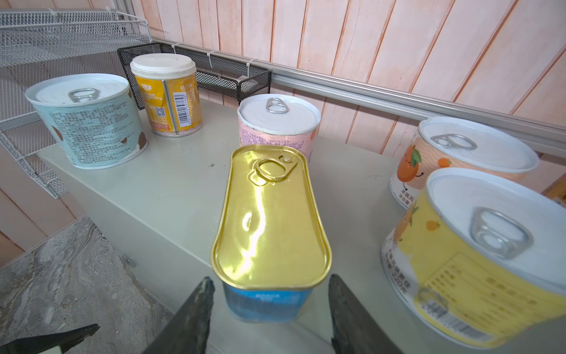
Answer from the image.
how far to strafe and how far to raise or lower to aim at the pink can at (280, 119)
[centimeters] 1.1 cm right and 5.1 cm up should do it.
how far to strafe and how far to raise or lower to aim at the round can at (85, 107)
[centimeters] 15.1 cm left and 6.0 cm up should do it.
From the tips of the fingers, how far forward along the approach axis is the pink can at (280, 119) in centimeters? Approx. 10.4 cm.
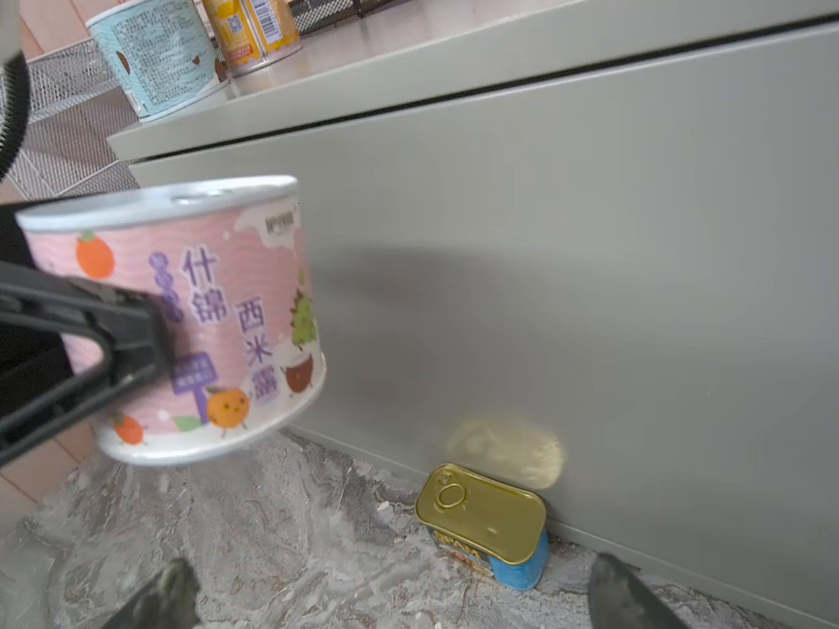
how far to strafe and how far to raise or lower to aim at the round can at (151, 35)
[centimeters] 15.2 cm left and 11.3 cm up should do it.
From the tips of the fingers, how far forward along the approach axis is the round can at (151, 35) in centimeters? Approx. 28.9 cm.
